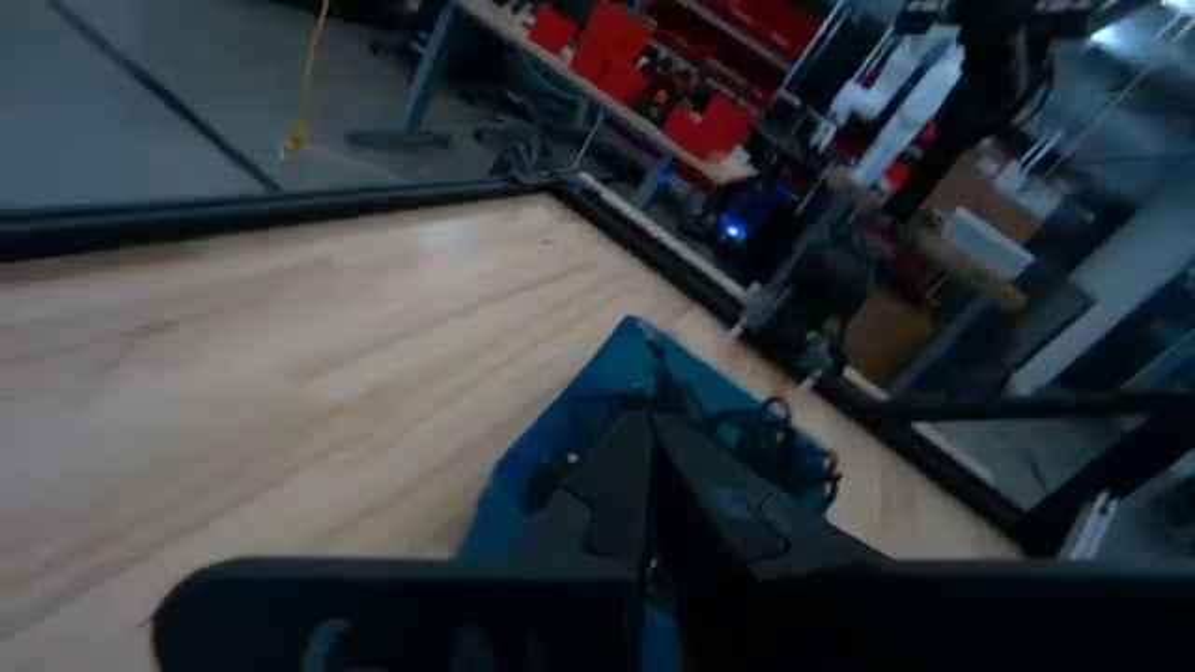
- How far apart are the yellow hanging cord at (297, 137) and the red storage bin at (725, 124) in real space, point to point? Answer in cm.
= 173.9
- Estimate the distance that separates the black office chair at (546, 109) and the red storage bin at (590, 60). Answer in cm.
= 151.8
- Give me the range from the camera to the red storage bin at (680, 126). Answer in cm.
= 226.6
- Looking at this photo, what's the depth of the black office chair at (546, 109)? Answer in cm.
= 378.6
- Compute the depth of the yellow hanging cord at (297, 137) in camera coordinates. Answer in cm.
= 248.9
